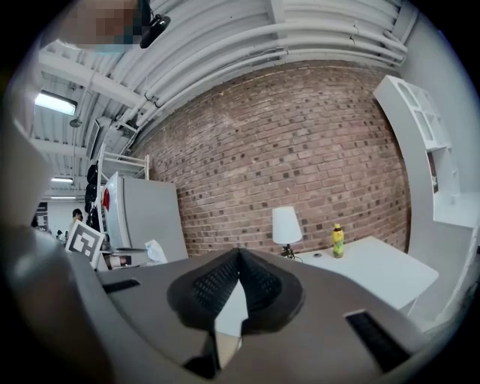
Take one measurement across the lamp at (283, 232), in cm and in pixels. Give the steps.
Actual size ~ 14.8 cm
Endpoints: (272, 232), (301, 232)
Size in the image = 301 - 272 = 29 px
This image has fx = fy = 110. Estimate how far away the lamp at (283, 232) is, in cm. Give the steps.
Distance = focal length * actual size / size in the image = 110 * 14.8 / 29 = 56.1 cm
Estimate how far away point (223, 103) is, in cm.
97.0
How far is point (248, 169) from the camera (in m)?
0.867
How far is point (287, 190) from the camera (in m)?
0.778
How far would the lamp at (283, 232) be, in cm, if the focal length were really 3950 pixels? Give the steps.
Distance = focal length * actual size / size in the image = 3950 * 14.8 / 29 = 2015.9 cm
